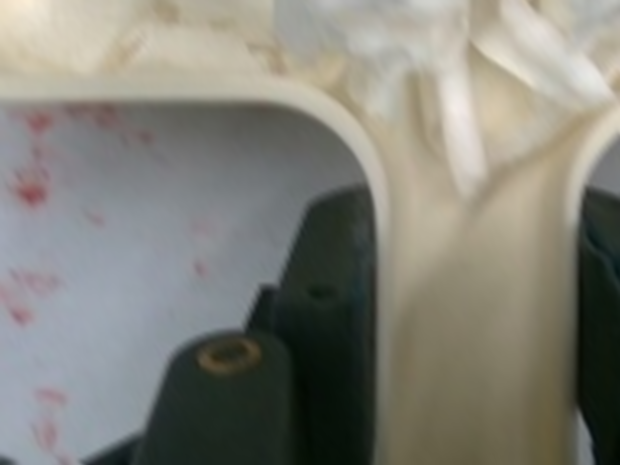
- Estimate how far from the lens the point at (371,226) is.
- 0.082 m
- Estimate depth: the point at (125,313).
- 0.128 m
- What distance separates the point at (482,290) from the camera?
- 0.092 m
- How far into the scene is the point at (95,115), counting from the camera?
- 0.122 m
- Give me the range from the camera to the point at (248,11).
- 0.092 m
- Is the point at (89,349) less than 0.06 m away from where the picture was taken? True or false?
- False
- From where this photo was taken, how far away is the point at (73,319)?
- 0.129 m
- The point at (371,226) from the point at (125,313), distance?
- 0.062 m
